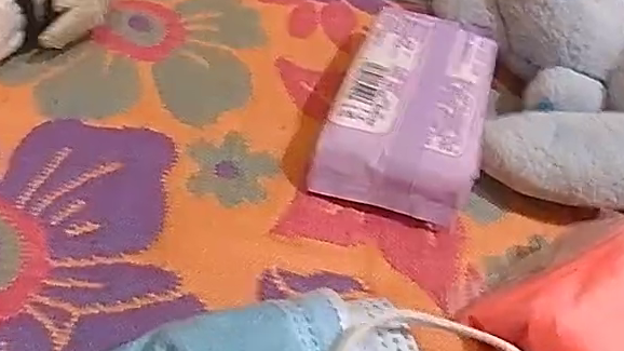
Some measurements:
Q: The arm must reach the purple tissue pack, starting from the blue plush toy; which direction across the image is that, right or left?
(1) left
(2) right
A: (1) left
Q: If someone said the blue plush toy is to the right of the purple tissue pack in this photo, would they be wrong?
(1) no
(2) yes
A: (1) no
